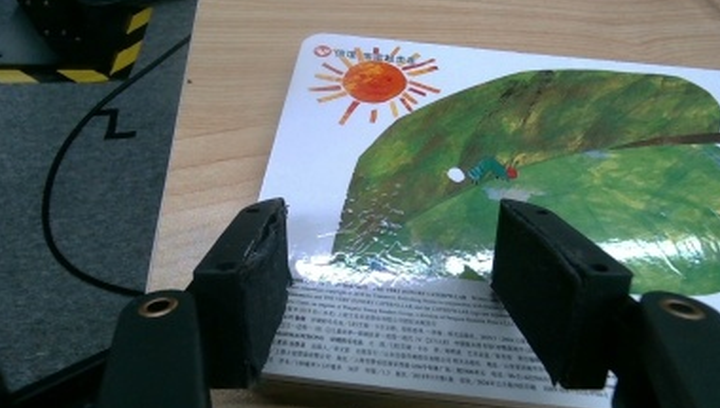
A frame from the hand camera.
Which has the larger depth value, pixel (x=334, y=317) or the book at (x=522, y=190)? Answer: book at (x=522, y=190)
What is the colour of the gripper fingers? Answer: Black
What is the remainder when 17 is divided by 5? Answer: The remainder is 2.
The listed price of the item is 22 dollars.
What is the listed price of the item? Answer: 22 dollars
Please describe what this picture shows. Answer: The picture shows an illustrated book with a sun, a large leaf and a caterpillar lying on a wooden surface, with dark gripper fingers in the foreground.
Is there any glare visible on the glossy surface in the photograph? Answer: Yes, there is noticeable glare.
